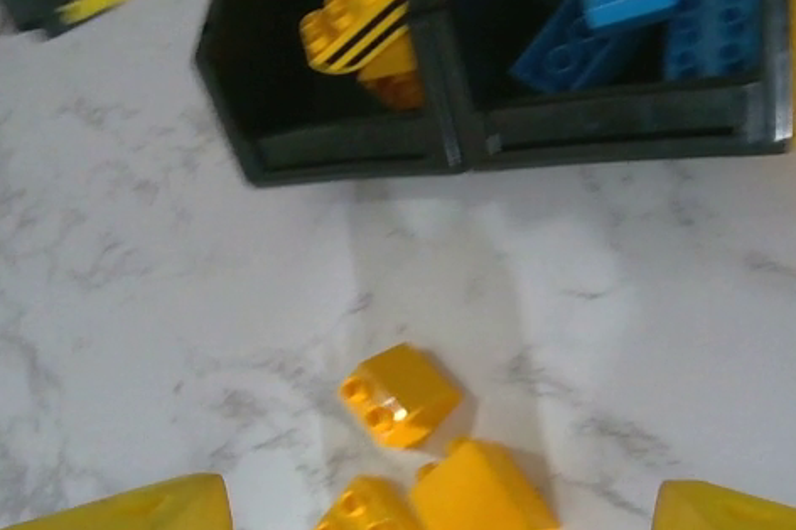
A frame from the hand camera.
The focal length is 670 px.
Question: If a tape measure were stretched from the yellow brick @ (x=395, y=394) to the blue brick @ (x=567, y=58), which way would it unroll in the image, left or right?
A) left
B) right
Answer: B

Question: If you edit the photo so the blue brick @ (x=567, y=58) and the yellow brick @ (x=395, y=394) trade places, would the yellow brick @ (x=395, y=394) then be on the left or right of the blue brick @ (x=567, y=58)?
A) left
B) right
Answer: B

